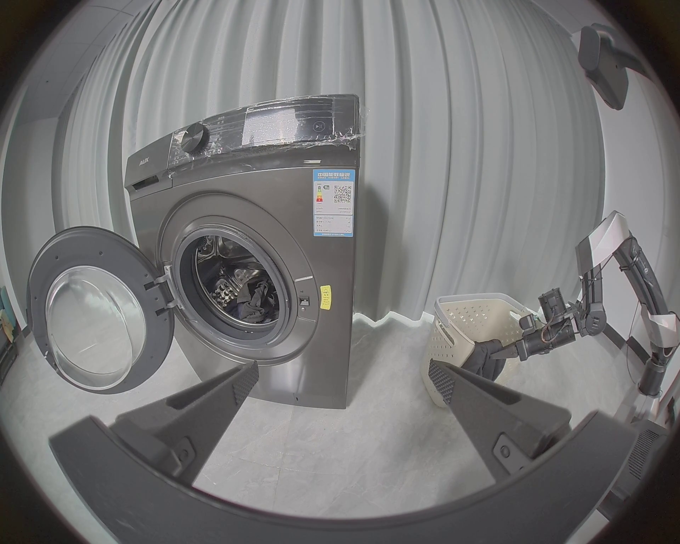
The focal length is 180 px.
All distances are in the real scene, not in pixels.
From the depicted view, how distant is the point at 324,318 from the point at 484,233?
96.4 centimetres

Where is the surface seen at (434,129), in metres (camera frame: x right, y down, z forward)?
(0.419, -0.629, 0.628)

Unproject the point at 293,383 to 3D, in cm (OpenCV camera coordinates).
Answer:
(-14.1, 34.0, 49.0)

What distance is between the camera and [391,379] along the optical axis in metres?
0.677

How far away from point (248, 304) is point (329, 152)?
0.478m

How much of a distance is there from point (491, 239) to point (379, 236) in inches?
24.64

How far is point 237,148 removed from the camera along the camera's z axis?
0.802 ft

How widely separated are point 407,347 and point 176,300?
3.125ft

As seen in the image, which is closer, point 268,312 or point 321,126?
point 321,126

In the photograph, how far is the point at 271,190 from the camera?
0.282 m

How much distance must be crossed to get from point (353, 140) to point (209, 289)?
2.219 feet

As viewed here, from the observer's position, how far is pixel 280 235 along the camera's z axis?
0.321m

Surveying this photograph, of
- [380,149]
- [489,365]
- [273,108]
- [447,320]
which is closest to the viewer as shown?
[273,108]

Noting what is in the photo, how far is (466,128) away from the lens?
607 mm

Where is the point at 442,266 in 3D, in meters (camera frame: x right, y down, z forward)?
(0.552, -0.024, 0.913)

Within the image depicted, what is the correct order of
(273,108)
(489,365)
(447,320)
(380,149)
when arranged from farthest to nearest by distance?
1. (380,149)
2. (447,320)
3. (489,365)
4. (273,108)

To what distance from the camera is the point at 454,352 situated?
0.454 m

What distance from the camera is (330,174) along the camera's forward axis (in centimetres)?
26.8

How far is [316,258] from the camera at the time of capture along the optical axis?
32.8cm

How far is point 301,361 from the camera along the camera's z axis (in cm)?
44.4

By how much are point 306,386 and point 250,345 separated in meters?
0.208

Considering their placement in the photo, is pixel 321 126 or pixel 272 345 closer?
pixel 321 126
